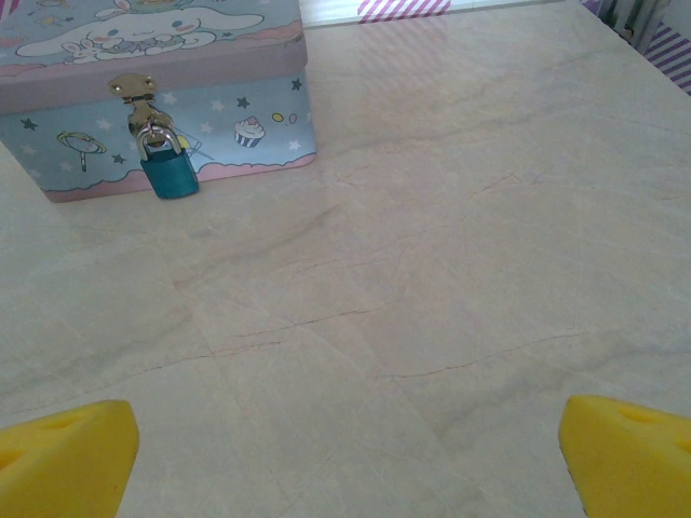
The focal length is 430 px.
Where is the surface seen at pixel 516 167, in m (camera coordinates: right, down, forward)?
(0.103, -0.054, 0.246)

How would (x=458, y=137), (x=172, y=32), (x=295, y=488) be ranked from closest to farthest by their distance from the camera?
(x=295, y=488) < (x=172, y=32) < (x=458, y=137)

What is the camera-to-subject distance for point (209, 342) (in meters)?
0.186

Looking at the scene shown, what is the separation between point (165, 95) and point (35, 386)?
14.8cm

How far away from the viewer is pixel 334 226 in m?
0.227

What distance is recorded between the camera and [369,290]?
19.8 centimetres

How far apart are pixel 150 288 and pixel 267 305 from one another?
0.200 feet

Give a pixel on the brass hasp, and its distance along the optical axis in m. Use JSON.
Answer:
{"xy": [132, 89], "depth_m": 0.210}

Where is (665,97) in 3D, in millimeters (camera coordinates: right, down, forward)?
(218, -109, 282)

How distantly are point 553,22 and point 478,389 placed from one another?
0.355 metres

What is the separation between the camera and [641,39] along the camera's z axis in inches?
15.74

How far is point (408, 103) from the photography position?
0.300 metres

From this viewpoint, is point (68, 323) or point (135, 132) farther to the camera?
point (135, 132)

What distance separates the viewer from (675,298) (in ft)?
0.601

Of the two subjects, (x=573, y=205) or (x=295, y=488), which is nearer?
(x=295, y=488)

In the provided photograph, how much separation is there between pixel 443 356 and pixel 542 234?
0.289ft

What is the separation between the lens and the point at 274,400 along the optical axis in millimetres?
167

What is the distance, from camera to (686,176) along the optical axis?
0.761 feet
